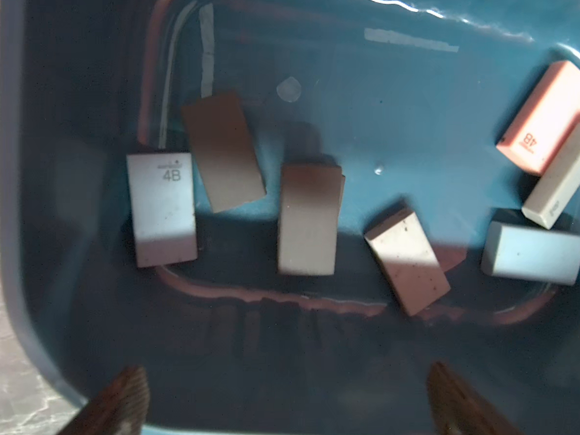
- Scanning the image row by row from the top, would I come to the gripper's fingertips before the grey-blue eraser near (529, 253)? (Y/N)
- N
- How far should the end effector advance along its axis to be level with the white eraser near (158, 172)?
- approximately 2.4 inches
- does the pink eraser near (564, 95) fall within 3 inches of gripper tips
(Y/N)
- N
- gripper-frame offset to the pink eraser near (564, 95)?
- 5.0 inches right, then 2.3 inches up, then 3.5 inches forward
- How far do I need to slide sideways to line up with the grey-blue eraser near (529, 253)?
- 4.7 inches right
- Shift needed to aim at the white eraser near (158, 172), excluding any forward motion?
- 2.0 inches left, then 1.4 inches up
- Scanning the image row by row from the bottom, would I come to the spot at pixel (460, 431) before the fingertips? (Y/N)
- Y
